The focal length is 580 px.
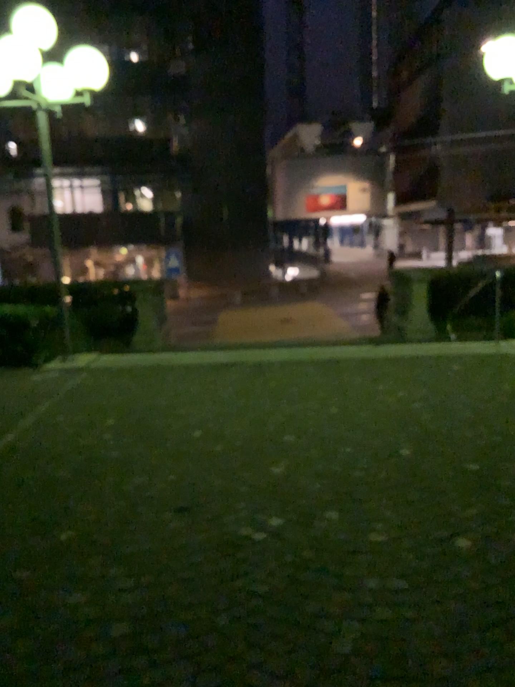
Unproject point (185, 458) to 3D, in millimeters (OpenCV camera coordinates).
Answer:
(-505, 870, 4121)

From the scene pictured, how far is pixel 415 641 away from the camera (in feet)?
7.23

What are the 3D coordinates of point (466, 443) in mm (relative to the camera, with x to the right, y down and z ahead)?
(1518, 771, 4203)

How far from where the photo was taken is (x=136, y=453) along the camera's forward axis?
4.25 meters

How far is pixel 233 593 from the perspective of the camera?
254 cm

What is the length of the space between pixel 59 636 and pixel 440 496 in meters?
2.16

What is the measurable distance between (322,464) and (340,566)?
125cm

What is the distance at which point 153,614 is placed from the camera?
7.94 feet

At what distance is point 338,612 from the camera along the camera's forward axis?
239 centimetres

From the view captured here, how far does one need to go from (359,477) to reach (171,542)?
1.31 m

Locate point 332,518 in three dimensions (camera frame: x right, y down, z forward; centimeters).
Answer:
(42, 99, 318)

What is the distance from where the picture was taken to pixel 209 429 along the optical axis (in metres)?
4.75

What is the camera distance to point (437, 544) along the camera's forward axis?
2.88 metres

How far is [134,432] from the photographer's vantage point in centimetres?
472

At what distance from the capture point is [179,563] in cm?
278

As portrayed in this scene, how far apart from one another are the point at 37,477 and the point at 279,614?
7.07ft
